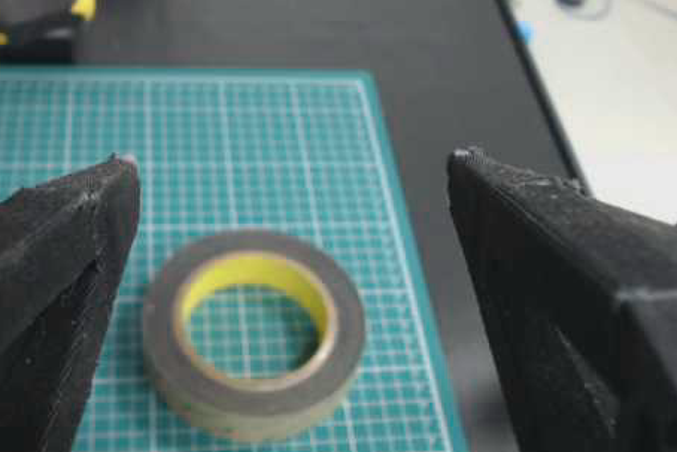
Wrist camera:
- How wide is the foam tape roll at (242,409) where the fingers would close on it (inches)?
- 4.5 inches.
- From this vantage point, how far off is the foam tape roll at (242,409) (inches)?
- 18.1 inches.
